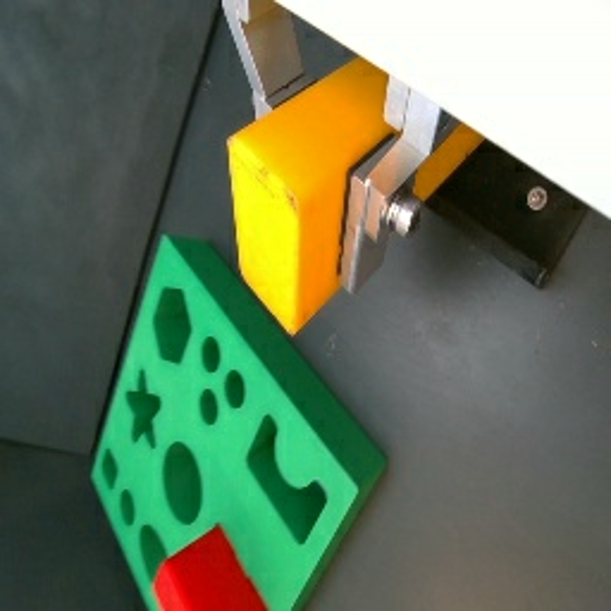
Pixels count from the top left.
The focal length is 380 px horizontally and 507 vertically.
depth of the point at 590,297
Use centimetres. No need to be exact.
20 cm

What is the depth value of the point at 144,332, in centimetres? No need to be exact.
35 cm

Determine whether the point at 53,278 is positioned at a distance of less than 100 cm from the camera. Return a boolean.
true

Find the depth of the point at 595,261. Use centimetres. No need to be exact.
20 cm

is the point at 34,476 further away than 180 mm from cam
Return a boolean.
true

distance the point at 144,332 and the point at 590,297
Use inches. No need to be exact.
13 in

